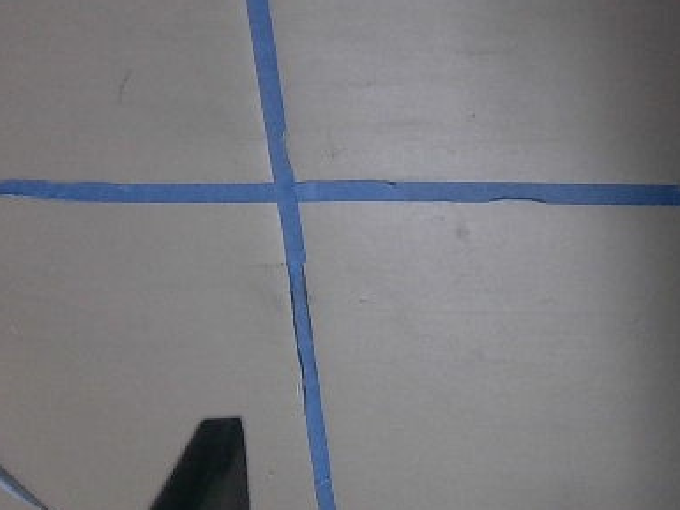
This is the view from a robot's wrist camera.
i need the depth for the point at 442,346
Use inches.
About 15.7 inches
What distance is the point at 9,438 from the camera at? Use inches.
About 19.9 inches
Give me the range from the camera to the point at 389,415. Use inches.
About 16.8 inches
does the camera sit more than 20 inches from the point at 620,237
No
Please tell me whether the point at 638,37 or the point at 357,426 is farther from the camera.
The point at 357,426
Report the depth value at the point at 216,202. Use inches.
About 15.6 inches
